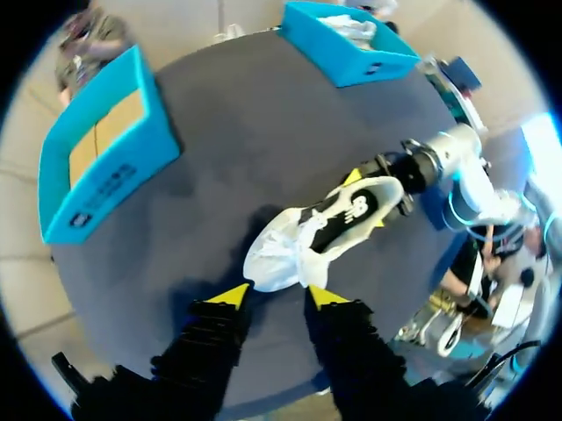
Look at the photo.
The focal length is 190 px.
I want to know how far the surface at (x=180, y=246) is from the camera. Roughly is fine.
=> 31 centimetres.
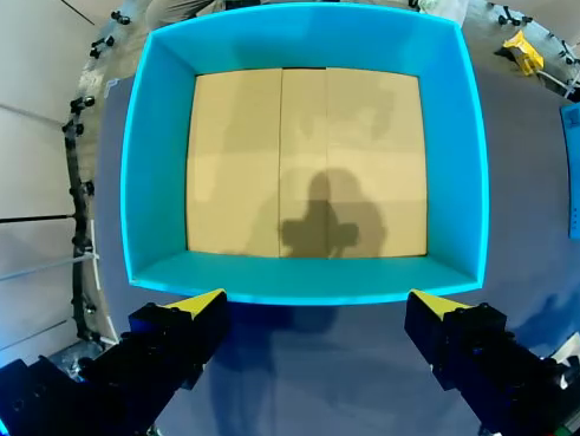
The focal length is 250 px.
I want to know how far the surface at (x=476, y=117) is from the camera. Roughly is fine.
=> 18 centimetres.
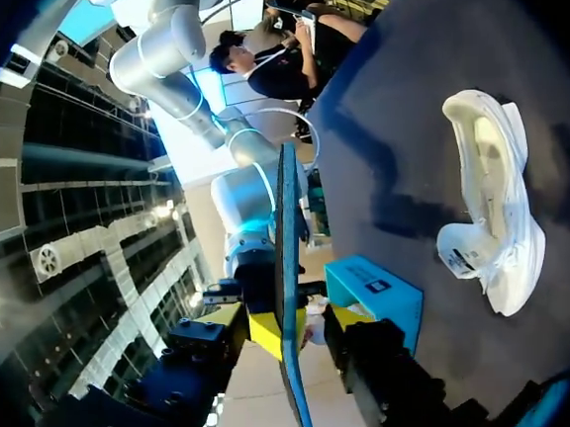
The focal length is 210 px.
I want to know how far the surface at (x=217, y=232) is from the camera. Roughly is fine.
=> 242 centimetres.
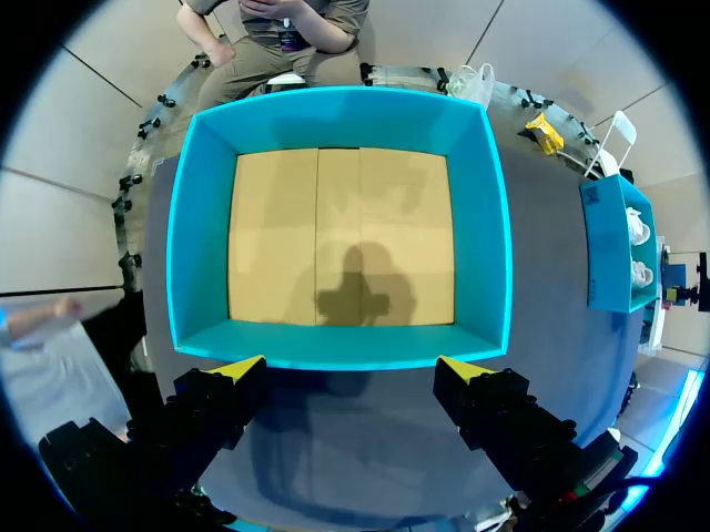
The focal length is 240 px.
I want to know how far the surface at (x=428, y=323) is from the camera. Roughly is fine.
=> 34 centimetres.
